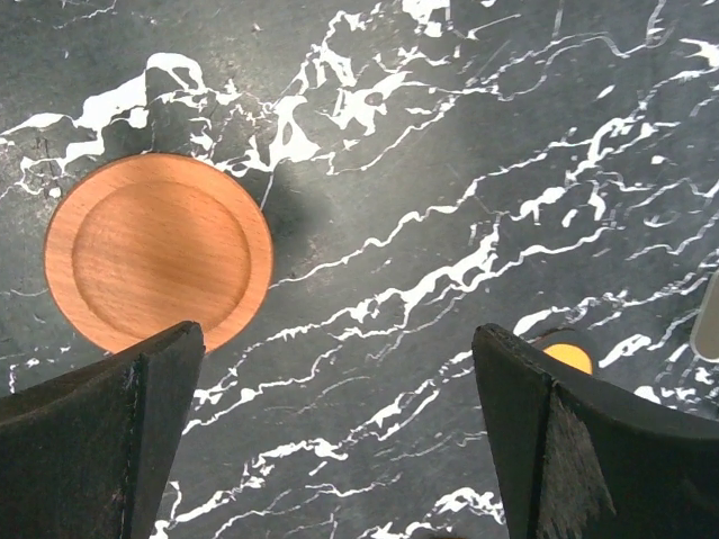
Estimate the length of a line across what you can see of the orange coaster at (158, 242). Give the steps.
Physical span ≈ 8.8 cm
Edge pixels: (44, 254), (272, 251)
Span in the image = √((272 - 44)² + (254 - 251)²) = 228 px
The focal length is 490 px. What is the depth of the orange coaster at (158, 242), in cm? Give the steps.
Distance from the camera = focal length × physical span / span in the image = 490 × 8.8 / 228 = 18.9 cm
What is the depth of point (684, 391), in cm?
36.0
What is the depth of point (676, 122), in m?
0.28
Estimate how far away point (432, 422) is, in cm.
28.7
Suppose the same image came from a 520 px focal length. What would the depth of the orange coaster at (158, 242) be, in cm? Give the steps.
Distance from the camera = focal length × physical span / span in the image = 520 × 8.8 / 228 = 20.1 cm
